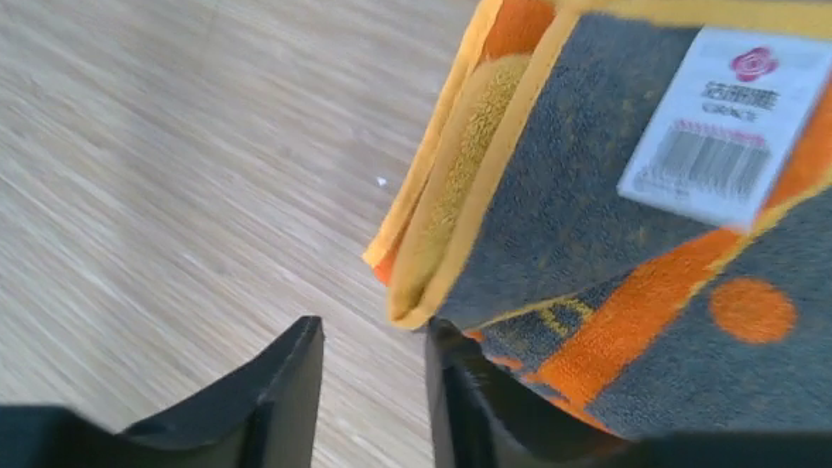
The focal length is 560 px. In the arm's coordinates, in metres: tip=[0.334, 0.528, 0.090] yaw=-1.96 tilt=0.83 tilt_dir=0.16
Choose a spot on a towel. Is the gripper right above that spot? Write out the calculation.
Towel: at (654, 321)
Where the gripper would land: (424, 303)
Error right in the image ≈ 0.066 m
Error up in the image ≈ -0.002 m
Image right, in the arm's axes = (cos(yaw), sin(yaw)) = (cos(-1.96), sin(-1.96)) = (-0.379, -0.925)
Image up, in the arm's axes = (-sin(yaw), cos(yaw)) = (0.925, -0.379)
Move = error right * image right + error up * image up = 0.066 * (-0.379, -0.925) + (-0.002) * (0.925, -0.379) = (-0.027, -0.060) m
New position = tip + move = (0.334, 0.528) + (-0.027, -0.060) = (0.307, 0.468) m
Distance to move = sqrt((-0.027)^2 + (-0.060)^2) = 0.066 m
Lined up (within 0.02 m)? 0.066 >= 0.02, so no
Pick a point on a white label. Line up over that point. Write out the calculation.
White label: at (739, 101)
Where the gripper would land: (424, 303)
Error right in the image ≈ 0.079 m
Error up in the image ≈ 0.060 m
Image right, in the arm's axes = (cos(yaw), sin(yaw)) = (cos(-1.96), sin(-1.96)) = (-0.379, -0.925)
Image up, in the arm's axes = (-sin(yaw), cos(yaw)) = (0.925, -0.379)
Move = error right * image right + error up * image up = 0.079 * (-0.379, -0.925) + 0.060 * (0.925, -0.379) = (0.026, -0.096) m
New position = tip + move = (0.334, 0.528) + (0.026, -0.096) = (0.360, 0.432) m
Distance to move = sqrt(0.026^2 + (-0.096)^2) = 0.099 m
Lined up already (within 0.02 m)? 0.099 >= 0.02, so no
